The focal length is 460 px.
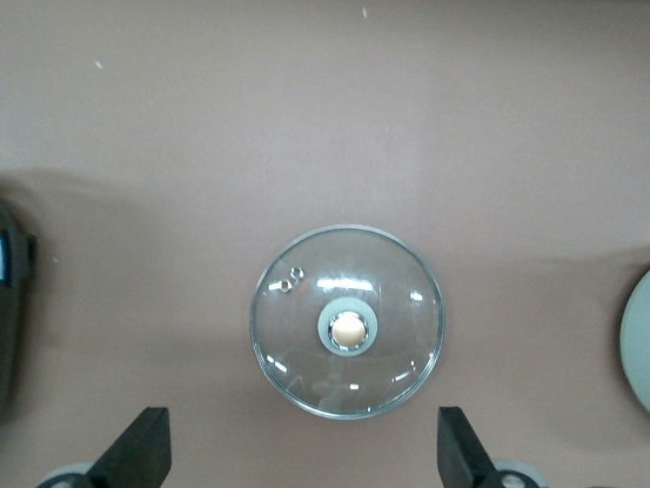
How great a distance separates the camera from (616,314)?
0.569 meters

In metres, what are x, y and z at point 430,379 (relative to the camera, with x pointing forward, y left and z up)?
(0.571, -0.134, -0.171)

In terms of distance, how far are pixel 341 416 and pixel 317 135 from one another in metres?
0.350

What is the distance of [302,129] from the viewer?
56.8 cm

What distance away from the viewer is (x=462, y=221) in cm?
56.9

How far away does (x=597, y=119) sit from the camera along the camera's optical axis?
0.566m

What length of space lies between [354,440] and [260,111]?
42.9cm

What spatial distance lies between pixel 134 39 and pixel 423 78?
363mm

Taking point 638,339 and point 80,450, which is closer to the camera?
point 638,339

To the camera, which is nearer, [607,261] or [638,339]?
[638,339]

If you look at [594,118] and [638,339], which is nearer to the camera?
[638,339]

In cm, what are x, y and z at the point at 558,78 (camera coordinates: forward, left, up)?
(56.5, -29.5, 20.9)

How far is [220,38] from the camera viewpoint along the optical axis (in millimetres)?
566

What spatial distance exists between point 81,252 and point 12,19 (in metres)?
0.299

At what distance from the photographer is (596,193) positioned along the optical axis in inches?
22.33

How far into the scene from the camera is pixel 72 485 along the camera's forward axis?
10.6cm

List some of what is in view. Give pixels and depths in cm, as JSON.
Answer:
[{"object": "lid", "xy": [347, 323], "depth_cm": 55.5}]

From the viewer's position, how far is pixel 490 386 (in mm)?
570
